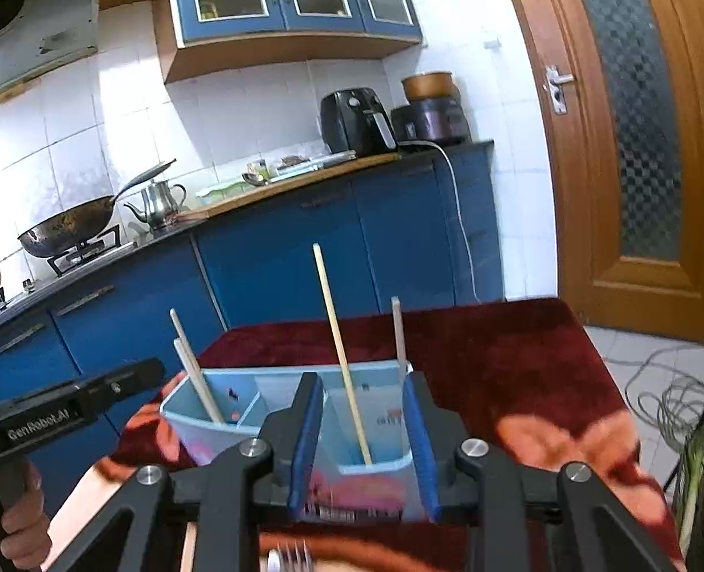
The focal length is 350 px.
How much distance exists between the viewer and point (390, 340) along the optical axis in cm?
45.5

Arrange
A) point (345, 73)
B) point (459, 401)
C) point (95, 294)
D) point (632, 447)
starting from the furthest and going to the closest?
1. point (345, 73)
2. point (95, 294)
3. point (459, 401)
4. point (632, 447)

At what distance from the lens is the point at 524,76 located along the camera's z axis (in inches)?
42.86

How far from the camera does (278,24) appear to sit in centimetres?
92.3

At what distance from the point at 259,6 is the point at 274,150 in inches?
23.58

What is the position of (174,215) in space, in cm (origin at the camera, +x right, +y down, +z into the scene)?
(-59.9, -23.7, 105.9)

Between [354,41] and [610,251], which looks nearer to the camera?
[610,251]

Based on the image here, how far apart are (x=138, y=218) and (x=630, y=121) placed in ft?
5.599

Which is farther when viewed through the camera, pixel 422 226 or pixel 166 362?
pixel 422 226

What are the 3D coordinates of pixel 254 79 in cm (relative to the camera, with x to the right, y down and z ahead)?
(-40.2, -84.2, 121.2)

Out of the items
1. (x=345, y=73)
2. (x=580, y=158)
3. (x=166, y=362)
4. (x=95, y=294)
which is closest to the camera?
(x=95, y=294)

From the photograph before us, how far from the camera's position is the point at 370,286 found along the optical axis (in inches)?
42.61

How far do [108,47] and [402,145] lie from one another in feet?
4.061

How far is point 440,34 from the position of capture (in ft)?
4.144

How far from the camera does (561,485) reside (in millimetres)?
61

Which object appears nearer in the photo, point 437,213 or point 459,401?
point 459,401

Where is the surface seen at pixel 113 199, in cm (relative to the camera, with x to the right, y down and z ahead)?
(-65.0, -23.8, 77.4)

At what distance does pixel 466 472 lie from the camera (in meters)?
0.073

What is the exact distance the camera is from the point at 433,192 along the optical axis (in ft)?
3.928

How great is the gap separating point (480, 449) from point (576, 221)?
135.6 cm

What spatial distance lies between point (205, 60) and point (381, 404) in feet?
4.060

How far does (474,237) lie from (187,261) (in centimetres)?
111.7

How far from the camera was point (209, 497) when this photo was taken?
6.1 cm
